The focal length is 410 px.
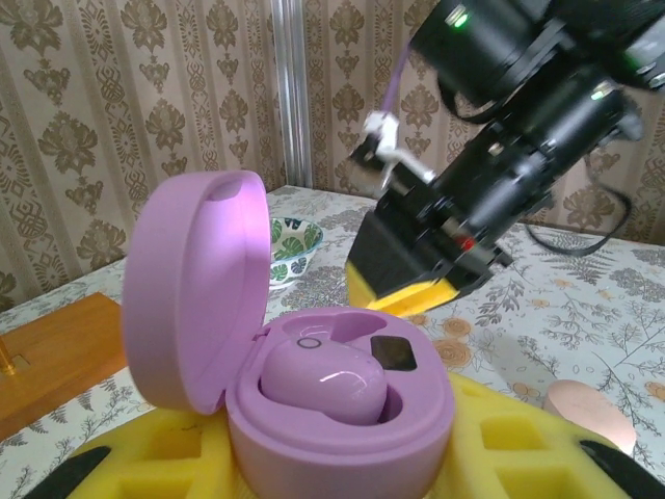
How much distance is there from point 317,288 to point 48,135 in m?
0.36

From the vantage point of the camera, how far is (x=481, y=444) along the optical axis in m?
0.06

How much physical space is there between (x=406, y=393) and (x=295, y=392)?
0.02m

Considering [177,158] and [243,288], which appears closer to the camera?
[243,288]

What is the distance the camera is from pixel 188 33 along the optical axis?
23.44 inches

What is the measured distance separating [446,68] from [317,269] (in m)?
0.32

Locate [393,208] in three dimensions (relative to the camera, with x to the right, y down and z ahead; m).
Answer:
(0.037, -0.027, 0.263)

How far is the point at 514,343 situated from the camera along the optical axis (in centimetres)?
37.3

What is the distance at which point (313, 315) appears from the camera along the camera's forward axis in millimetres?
99

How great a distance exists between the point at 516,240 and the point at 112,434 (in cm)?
58.3

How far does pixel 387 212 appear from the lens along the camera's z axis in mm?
263

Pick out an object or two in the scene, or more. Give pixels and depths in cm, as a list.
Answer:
- open lilac case (333, 463): 5.3 cm
- charging case (197, 301): 7.1 cm

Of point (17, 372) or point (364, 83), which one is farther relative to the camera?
point (364, 83)

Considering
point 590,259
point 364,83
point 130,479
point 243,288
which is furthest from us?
point 364,83

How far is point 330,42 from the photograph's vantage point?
730 millimetres

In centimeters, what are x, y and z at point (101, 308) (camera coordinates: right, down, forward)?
(-24.2, 6.0, 41.4)

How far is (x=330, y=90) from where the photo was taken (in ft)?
2.52

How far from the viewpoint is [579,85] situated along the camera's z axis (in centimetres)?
21.7
